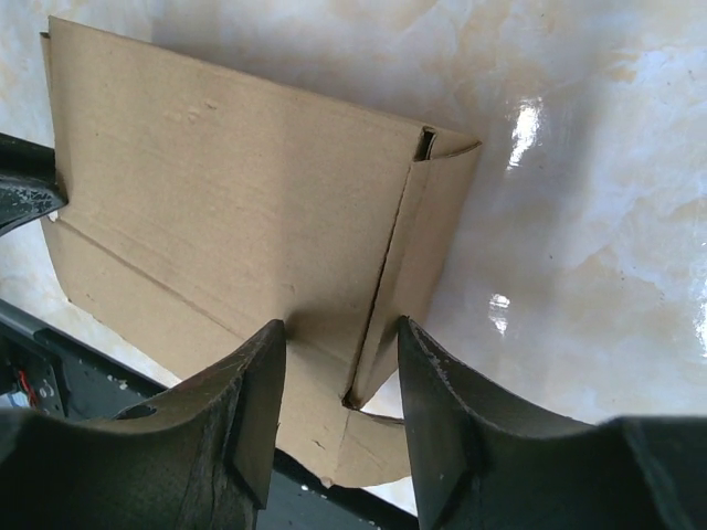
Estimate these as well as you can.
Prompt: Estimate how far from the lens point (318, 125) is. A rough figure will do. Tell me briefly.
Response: Close to 12 cm.

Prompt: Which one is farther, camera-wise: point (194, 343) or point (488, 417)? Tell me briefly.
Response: Farther: point (194, 343)

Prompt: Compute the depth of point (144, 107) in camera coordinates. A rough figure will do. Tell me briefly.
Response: Somewhere near 16 cm.

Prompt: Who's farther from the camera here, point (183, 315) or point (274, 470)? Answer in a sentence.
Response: That would be point (274, 470).

